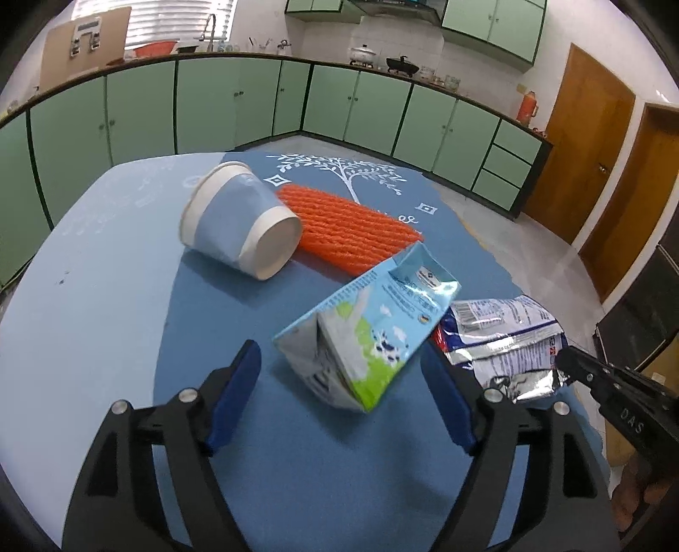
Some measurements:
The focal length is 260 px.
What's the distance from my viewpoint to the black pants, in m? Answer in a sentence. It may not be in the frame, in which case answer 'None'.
None
Estimate depth: the surface at <212, 181>. I need it in m. Tell me briefly.
0.166m.
Range to the surface at <366, 480>, in m? Tell me briefly.
About 0.099m.
Looking at this photo, what's the depth of the orange knitted cloth, in m? Tell me briefly. It may not be in the frame, in which case answer 'None'.
Estimated at 0.201m.
